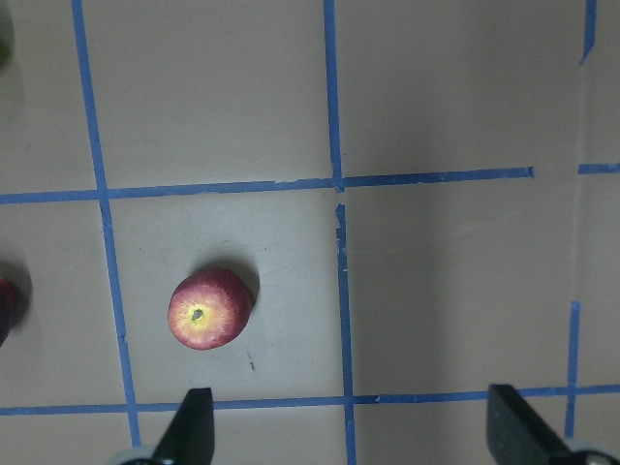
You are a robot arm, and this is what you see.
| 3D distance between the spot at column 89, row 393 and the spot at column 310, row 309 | 26.6 centimetres |
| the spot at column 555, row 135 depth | 43.6 centimetres |
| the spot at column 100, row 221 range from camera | 46.4 centimetres |
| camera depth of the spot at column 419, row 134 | 44.0 centimetres |
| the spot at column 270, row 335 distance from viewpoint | 48.3 centimetres |
